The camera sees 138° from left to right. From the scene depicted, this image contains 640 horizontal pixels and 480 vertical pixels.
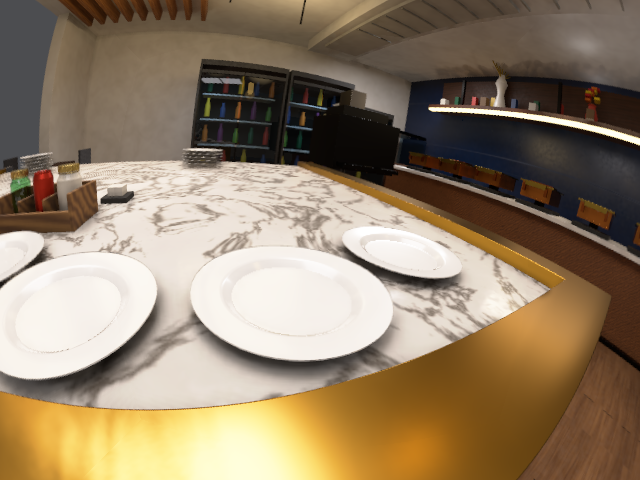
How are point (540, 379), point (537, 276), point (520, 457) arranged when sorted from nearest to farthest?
point (520, 457)
point (540, 379)
point (537, 276)

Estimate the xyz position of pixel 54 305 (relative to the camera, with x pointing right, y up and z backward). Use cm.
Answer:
(-32.6, -8.1, -20.1)

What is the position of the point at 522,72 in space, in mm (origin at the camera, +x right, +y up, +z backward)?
(3848, 3183, -3271)

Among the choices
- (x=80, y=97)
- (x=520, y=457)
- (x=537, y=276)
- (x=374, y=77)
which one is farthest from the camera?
(x=374, y=77)

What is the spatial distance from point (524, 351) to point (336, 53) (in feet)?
19.741

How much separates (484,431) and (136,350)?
1.009 ft

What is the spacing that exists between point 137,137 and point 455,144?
706.8 centimetres

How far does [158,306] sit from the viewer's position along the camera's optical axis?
271mm

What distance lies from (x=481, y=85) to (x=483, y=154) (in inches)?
59.78

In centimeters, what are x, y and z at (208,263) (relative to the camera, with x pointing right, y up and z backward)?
(-15.8, -3.3, -35.3)

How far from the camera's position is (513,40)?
7.908ft

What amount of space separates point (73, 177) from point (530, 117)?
16.753ft

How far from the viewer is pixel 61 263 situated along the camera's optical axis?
261 mm

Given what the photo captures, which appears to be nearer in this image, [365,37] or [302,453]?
[302,453]

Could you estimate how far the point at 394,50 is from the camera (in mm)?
4397

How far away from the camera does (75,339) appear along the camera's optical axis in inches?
6.90

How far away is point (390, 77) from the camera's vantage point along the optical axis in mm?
6090

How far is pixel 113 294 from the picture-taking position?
25.9 centimetres

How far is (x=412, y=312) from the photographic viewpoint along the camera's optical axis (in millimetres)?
345

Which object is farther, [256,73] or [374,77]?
[374,77]

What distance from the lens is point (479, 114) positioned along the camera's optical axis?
168.58 inches

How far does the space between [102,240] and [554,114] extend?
16.569ft

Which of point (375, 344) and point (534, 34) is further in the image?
point (534, 34)
